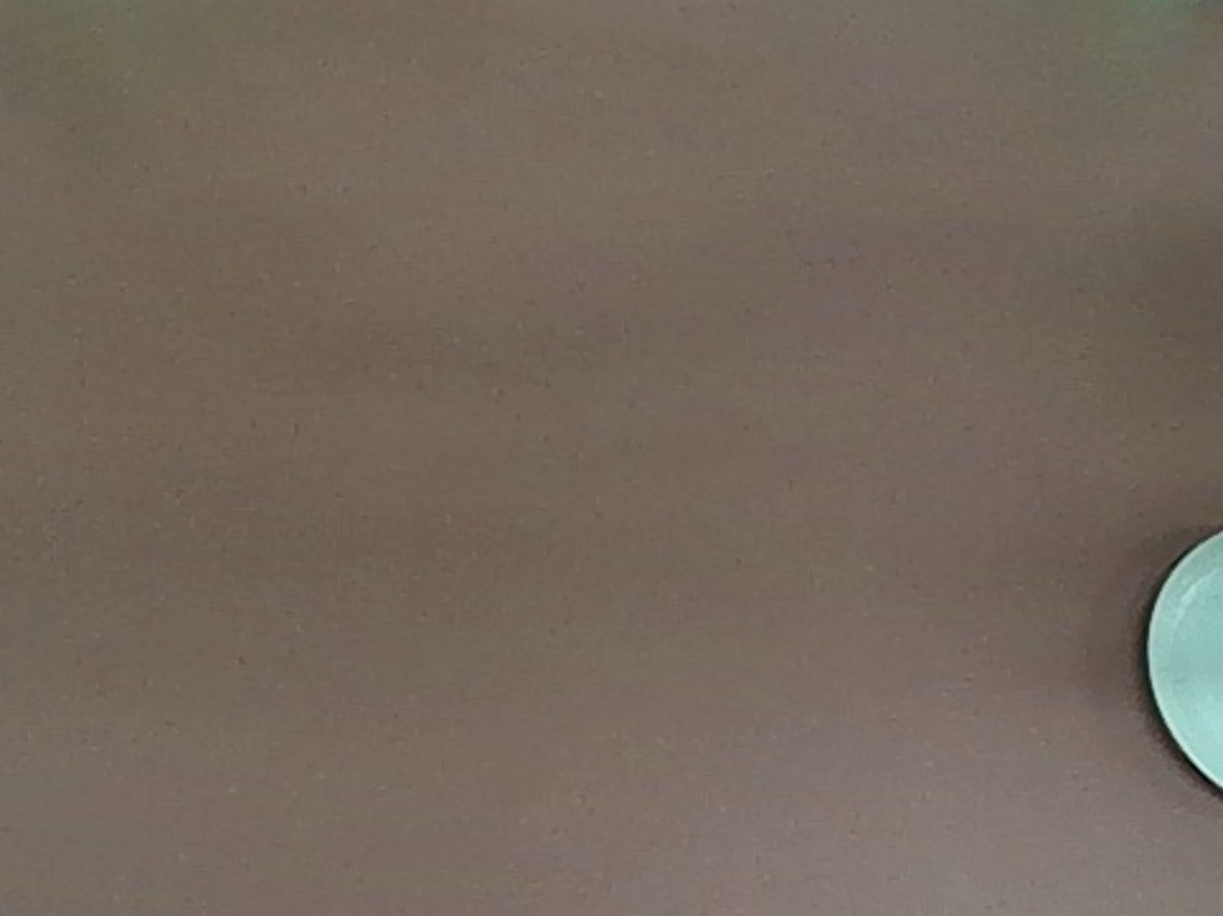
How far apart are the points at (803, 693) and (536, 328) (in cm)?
31.6
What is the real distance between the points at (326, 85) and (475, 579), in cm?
40.0
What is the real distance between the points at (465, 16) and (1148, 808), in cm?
73.8
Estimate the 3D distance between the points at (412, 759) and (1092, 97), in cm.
68.8
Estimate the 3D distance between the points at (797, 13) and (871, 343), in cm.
27.3
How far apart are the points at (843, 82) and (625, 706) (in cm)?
49.8
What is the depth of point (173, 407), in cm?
113.7
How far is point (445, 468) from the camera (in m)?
1.13
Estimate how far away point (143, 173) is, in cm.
119.8
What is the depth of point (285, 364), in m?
1.15
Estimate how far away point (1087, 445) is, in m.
1.13
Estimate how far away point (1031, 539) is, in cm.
111.1
